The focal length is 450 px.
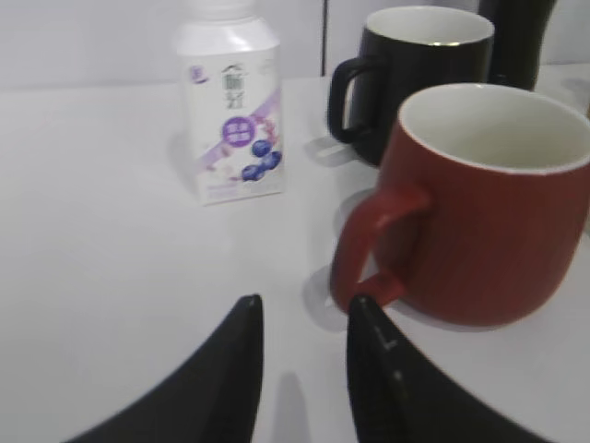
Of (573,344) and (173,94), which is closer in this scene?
(573,344)

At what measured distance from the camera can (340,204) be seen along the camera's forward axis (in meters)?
0.278

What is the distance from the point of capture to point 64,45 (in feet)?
1.342

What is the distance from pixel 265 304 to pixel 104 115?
0.251m

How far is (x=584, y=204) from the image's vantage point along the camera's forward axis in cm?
17.1

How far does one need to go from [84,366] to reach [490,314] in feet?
0.560

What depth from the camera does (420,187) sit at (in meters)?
0.178

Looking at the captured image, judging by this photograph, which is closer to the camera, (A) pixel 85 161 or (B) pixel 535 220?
(B) pixel 535 220

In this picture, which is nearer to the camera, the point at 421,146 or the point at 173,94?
the point at 421,146

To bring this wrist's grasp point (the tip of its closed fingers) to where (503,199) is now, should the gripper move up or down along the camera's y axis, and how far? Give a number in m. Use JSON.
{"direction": "up", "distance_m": 0.037}

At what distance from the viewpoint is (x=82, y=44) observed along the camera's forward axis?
1.345ft

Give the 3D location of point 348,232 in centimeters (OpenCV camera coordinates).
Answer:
(2.1, 1.1, 17.8)

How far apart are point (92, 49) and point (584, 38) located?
0.480m

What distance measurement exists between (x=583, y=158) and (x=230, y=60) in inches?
6.40

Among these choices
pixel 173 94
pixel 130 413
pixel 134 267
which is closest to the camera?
pixel 130 413

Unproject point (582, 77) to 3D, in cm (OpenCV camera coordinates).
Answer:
(27.9, -12.5, 44.6)

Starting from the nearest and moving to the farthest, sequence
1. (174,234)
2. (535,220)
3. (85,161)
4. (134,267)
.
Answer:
(535,220), (134,267), (174,234), (85,161)

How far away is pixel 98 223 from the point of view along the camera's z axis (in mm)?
266

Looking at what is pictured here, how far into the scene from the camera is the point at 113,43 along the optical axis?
412 mm

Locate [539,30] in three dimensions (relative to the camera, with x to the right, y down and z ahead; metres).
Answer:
(0.181, -0.129, 0.339)

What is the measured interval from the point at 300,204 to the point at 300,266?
0.054 meters

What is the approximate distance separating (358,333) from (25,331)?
0.564 feet

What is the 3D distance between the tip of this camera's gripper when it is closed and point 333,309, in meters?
0.094

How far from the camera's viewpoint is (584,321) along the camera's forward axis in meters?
0.204

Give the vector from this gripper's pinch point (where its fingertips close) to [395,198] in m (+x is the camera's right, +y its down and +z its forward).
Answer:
(0.036, -0.038, 0.055)

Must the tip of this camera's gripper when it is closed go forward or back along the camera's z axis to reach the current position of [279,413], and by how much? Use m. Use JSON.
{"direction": "forward", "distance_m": 0.052}

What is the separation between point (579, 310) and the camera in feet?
0.688
